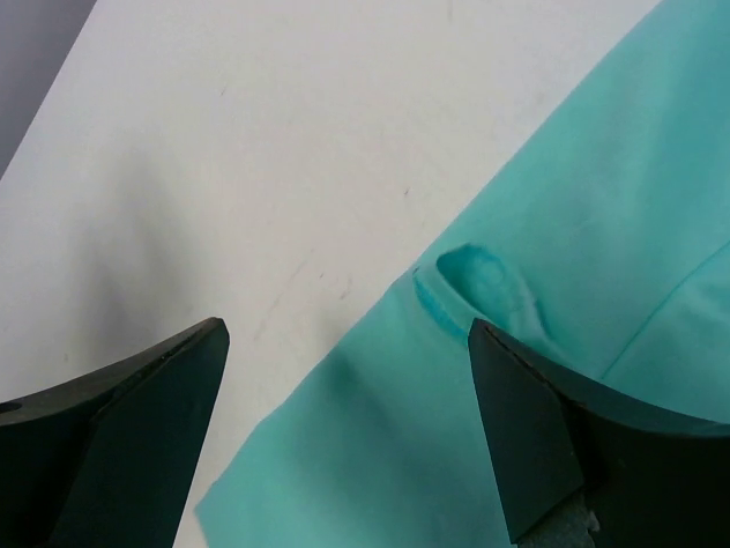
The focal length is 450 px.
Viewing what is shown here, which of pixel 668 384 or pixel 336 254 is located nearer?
pixel 668 384

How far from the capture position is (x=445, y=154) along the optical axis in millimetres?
205

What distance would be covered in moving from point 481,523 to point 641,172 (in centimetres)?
14.1

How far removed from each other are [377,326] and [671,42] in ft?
0.500

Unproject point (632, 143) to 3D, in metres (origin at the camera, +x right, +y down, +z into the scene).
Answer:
(0.096, -0.047, 0.161)

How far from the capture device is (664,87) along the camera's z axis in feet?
0.513

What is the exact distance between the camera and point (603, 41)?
17.4 cm

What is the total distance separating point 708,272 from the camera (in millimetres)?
142

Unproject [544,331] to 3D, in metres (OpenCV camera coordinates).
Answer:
(0.066, 0.021, 0.166)

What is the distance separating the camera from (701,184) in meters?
0.146

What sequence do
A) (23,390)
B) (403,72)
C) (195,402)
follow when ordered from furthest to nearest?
(23,390) → (403,72) → (195,402)

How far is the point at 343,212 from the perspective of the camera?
0.233 m

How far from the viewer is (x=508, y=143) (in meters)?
0.190

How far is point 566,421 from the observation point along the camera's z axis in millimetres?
80

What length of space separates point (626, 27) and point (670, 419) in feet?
0.526

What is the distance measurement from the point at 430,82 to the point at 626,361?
0.147 meters

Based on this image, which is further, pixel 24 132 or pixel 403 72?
pixel 24 132

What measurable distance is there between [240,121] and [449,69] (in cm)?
13.8

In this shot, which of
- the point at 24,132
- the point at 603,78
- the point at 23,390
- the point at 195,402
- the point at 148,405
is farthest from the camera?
the point at 24,132

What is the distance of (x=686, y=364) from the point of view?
141mm

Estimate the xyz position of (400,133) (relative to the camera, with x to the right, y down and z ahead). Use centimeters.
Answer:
(1.7, -6.8, 21.9)

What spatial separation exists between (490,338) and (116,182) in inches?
13.21

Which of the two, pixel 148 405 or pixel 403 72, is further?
pixel 403 72
